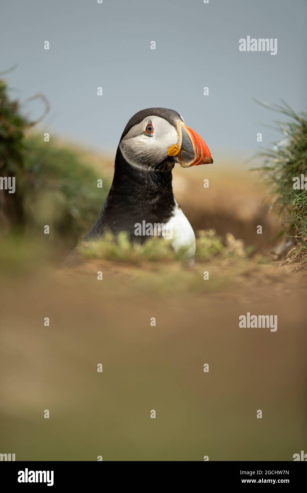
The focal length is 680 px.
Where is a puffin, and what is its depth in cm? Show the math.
Pixel: (151, 179)
Endpoints: (138, 239), (167, 109)
Apparent span = sqrt((167 - 138)**2 + (239 - 109)**2) = 133 px
Actual span ~ 11.7 cm
Depth = focal length * actual span / apparent span = 680 * 11.7 / 133 = 59.8 cm
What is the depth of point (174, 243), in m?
0.58
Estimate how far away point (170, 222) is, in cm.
59.7
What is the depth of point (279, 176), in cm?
70.7
